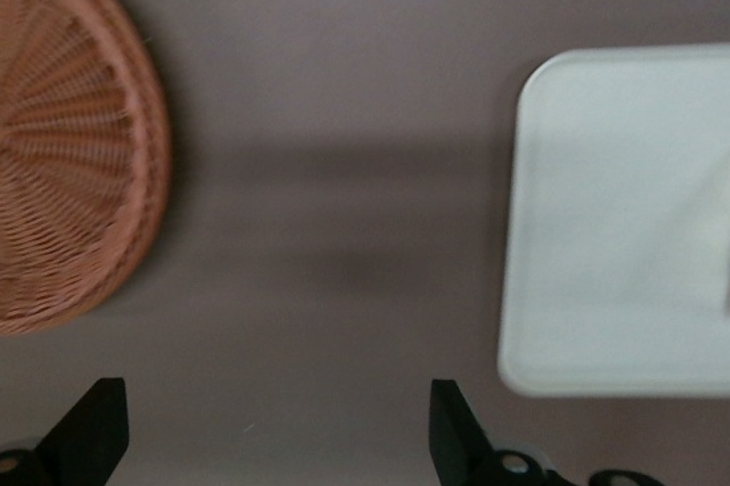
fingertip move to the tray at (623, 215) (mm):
right by 234, then up by 22, then forward by 215
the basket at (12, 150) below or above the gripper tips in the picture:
above
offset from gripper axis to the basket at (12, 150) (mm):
left by 217, then up by 68
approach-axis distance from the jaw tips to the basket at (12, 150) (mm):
234
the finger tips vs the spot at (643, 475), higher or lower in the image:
higher
